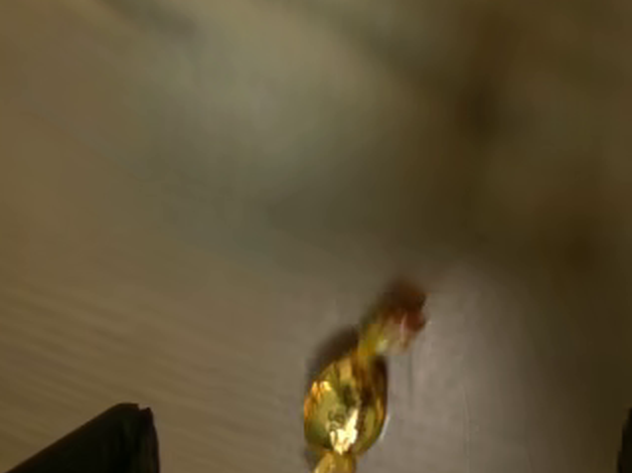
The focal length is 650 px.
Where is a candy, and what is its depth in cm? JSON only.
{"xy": [346, 400], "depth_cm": 16.6}
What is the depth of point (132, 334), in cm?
17.7
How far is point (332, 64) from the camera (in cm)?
16.2
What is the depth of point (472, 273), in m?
0.17
